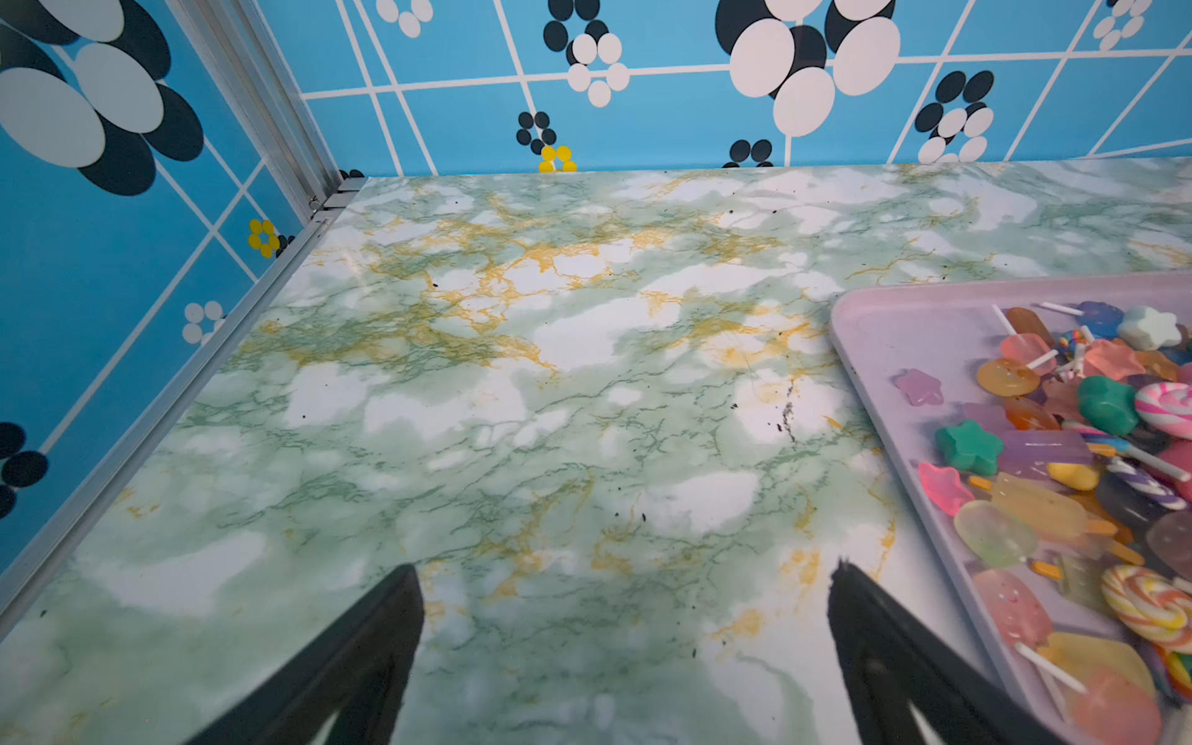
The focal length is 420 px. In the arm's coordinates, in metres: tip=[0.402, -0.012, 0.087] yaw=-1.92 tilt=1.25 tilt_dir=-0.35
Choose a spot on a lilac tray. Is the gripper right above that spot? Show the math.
Lilac tray: at (929, 327)
Spot straight below the gripper: (619, 661)
Error right in the picture ~ 0.186 m
Error up in the picture ~ 0.153 m
Picture right, in the arm's axes = (cos(yaw), sin(yaw)) = (cos(-1.92), sin(-1.92)) = (-0.342, -0.940)
Picture up, in the arm's axes = (-sin(yaw), cos(yaw)) = (0.940, -0.342)
Move = error right * picture right + error up * picture up = 0.186 * (-0.342, -0.940) + 0.153 * (0.940, -0.342) = (0.080, -0.227) m
Goal = tip + move = (0.402, -0.012) + (0.080, -0.227) = (0.482, -0.239) m
Distance to move = sqrt(0.080**2 + (-0.227)**2) = 0.241 m
Lined up (within 0.02 m)? 0.241 >= 0.02, so no
